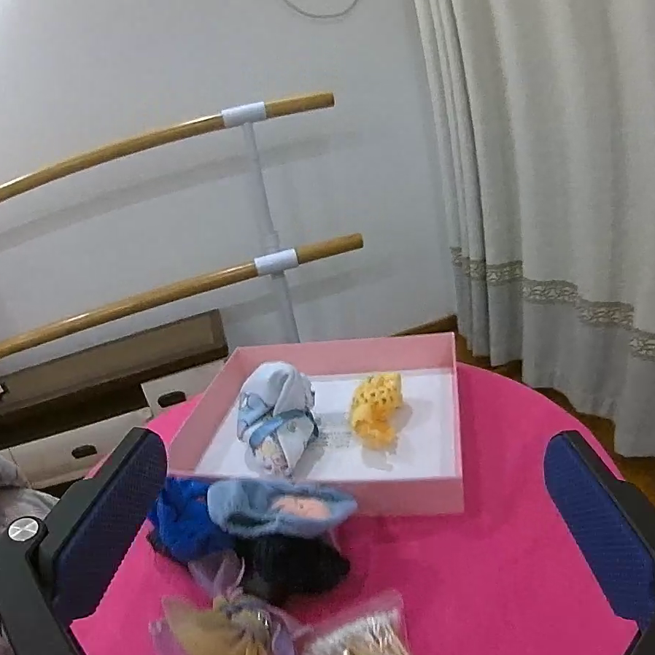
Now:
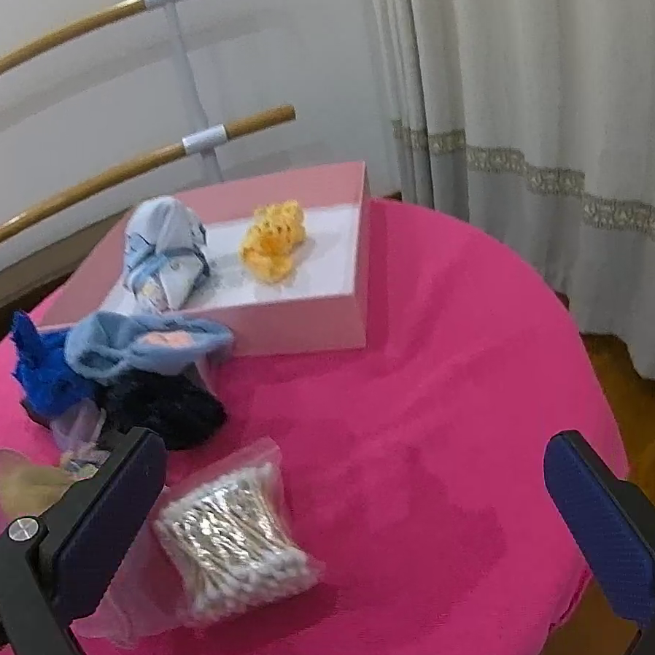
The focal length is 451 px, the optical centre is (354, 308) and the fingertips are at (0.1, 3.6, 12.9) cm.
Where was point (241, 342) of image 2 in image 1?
[360, 506]
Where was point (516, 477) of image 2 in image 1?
[587, 619]
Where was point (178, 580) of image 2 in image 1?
out of view
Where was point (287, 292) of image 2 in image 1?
[392, 459]
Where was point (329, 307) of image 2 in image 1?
[440, 486]
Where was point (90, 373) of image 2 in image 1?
[234, 529]
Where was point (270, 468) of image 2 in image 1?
[397, 613]
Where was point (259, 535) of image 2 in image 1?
out of view
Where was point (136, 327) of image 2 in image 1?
[270, 491]
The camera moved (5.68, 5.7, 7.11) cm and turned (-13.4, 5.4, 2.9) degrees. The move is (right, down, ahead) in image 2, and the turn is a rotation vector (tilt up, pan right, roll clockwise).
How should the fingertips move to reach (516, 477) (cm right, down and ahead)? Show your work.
Match in image 1: (587, 619)
Lens distortion: too large to triangulate
Depth by eye ≈ 21.6 cm
Right of the camera ≈ 8.6 cm
Down from the camera ≈ 9.0 cm
From the fingertips = (right, down, depth) - fingertips = (8.6, 9.0, 21.6) - (0.1, 3.6, 12.9) = (8.5, 5.4, 8.7) cm
Would closing now pinch that exact spot? no
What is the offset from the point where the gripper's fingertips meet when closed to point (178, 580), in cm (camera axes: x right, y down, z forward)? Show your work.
Match in image 1: out of view, so can't triangulate
Depth by eye ≈ 17.7 cm
Right of the camera ≈ -8.5 cm
Down from the camera ≈ 13.2 cm
From the fingertips = (right, down, depth) - fingertips = (-8.5, 13.2, 17.7) - (0.1, 3.6, 12.9) = (-8.6, 9.6, 4.8) cm
Would closing now pinch that exact spot? no
